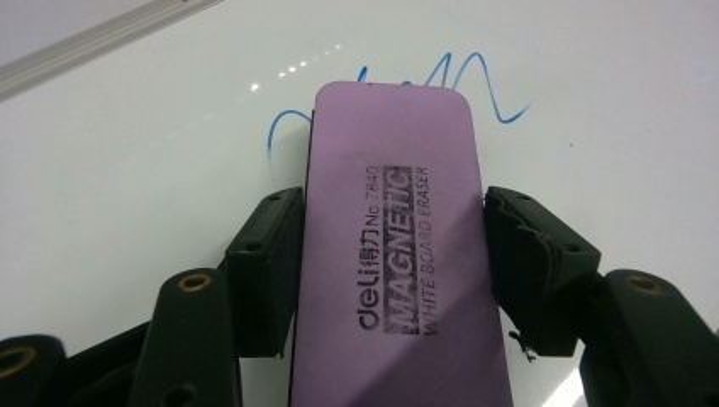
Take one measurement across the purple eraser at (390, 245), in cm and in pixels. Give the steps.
True span ~ 4.3 cm
Edges: (304, 245), (485, 245)
Span in pixels = 485 - 304 = 181 px
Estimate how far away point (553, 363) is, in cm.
11.3
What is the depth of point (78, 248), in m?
0.13
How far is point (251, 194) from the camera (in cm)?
13.6
